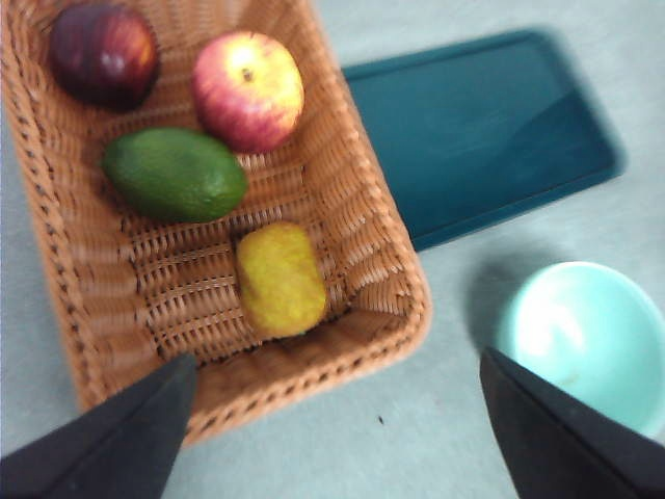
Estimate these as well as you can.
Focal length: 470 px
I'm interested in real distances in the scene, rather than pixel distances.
Q: Please give distance of point 177,403 from point 99,50. Reply in plain English.
A: roughly 0.246 m
Q: Let me check the distance from point 144,339 to point 431,399. Reply in plain English.
A: I get 0.195 m.
Q: How much further from the camera does point 600,363 appear to be than point 319,352? Reply in plain English.
A: 0.090 m, approximately.
Q: Given point 431,399 and point 99,50, return the one farther from the camera. Reply in plain English.
A: Point 431,399 is the farther one.
